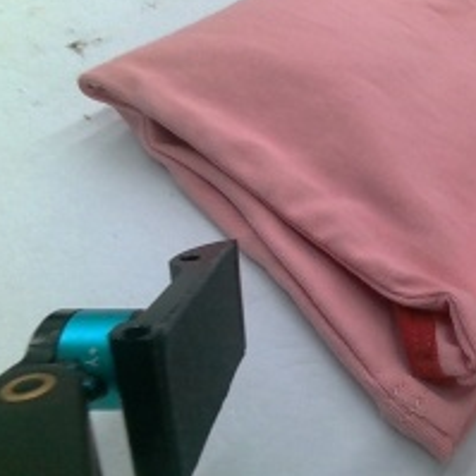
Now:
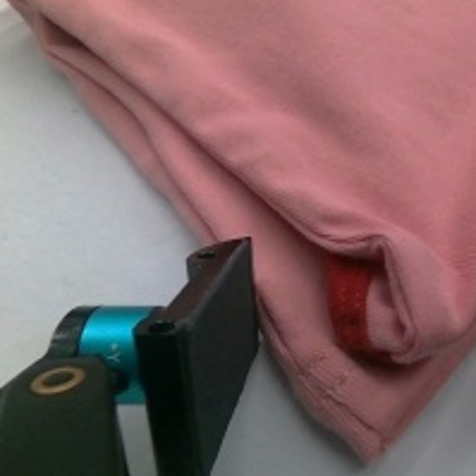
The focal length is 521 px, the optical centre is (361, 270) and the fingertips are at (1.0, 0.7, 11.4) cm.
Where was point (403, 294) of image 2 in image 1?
[466, 335]
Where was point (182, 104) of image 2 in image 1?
[276, 193]
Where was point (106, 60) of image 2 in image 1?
[210, 158]
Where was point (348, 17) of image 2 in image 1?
[392, 125]
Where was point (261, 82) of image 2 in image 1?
[330, 175]
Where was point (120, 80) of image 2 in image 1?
[221, 173]
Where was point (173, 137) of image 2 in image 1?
[268, 219]
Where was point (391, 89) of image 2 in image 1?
[429, 181]
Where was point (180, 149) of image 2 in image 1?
[275, 228]
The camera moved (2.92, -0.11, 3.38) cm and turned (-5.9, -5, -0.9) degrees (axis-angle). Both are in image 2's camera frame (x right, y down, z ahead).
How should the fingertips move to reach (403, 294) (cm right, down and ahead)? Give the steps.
In image 1: (466, 335)
Lens distortion: small
Without the rotation = (466, 335) rotated by (5.9, 5, 0.9) degrees = (513, 284)
Parallax in x = 513 - 403 = 110 px
Pixels from centre = 513 - 361 = 152 px
Depth = (focal length * move right - pixels from centre * move ahead) / parallax = (521 * 2.92 - 152 * 3.38) / 110 = (1521.32 - 513.76) / 110 = 1007.56 / 110 = 9.2 cm
Right of the camera = (x - centre x) * depth / focal length = (403 - 361) * 9.2 / 521 = 0.7 cm
Down from the camera = (y - centre y) * depth / focal length = (294 - 270) * 9.2 / 521 = 0.4 cm
Offset = (right, down, depth) - fingertips = (0.7, 0.4, 9.2) - (1.0, 0.7, 11.4) = (-0.3, -0.3, -2.2) cm
Would closing now pinch that exact spot? yes
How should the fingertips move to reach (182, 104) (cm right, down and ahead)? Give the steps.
In image 1: (276, 193)
Lens distortion: small
Without the rotation = (276, 193) rotated by (5.9, 5, 0.9) degrees = (323, 137)
Parallax in x = 323 - 182 = 141 px
Pixels from centre = 323 - 361 = -38 px
Depth = (focal length * move right - pixels from centre * move ahead) / parallax = (521 * 2.92 - (-38) * 3.38) / 141 = (1521.32 - (-128.44)) / 141 = 1649.76 / 141 = 11.7 cm
Right of the camera = (x - centre x) * depth / focal length = (182 - 361) * 11.7 / 521 = -4.0 cm
Down from the camera = (y - centre y) * depth / focal length = (104 - 270) * 11.7 / 521 = -3.7 cm
Offset = (right, down, depth) - fingertips = (-4.0, -3.7, 11.7) - (1.0, 0.7, 11.4) = (-5.0, -4.4, 0.3) cm
Would closing now pinch that exact spot? no
